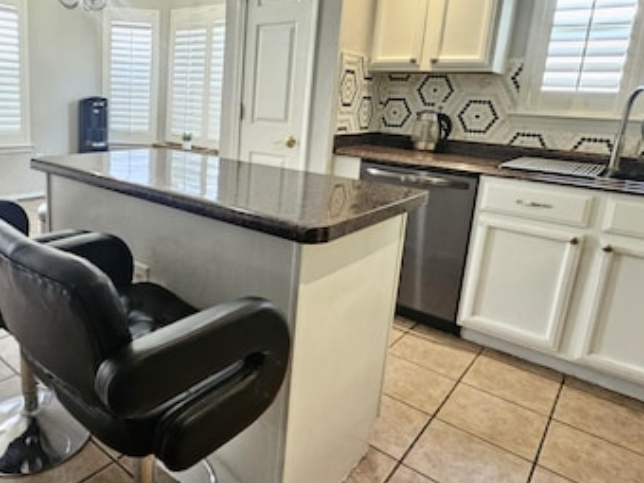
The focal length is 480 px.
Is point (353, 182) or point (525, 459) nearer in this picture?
point (353, 182)

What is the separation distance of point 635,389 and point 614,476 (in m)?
0.63

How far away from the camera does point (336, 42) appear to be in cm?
257

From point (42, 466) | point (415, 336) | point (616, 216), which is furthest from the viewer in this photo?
point (415, 336)

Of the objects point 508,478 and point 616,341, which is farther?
point 616,341

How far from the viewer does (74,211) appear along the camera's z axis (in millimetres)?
1591

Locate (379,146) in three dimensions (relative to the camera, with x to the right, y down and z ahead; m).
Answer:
(0.32, -0.63, 3.16)

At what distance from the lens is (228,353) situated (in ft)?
2.78

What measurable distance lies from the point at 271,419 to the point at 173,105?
14.7ft

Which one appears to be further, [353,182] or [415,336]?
[415,336]

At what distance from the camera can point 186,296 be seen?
4.32 feet

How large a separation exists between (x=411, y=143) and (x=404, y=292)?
1.02m

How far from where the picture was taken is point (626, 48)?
265 centimetres

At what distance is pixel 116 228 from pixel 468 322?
1.83m

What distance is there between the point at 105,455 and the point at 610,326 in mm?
2084

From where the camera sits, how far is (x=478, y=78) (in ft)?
9.74

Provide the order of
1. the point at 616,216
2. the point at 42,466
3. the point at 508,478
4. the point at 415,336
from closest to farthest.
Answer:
the point at 42,466
the point at 508,478
the point at 616,216
the point at 415,336

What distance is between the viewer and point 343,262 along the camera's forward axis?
1267mm

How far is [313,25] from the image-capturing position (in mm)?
2579

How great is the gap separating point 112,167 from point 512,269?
6.12 feet

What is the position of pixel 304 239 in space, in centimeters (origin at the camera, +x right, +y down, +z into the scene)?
(-5, -1, 101)

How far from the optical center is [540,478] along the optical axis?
6.05 ft

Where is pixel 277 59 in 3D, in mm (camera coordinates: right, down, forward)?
(-289, -1099, 2748)
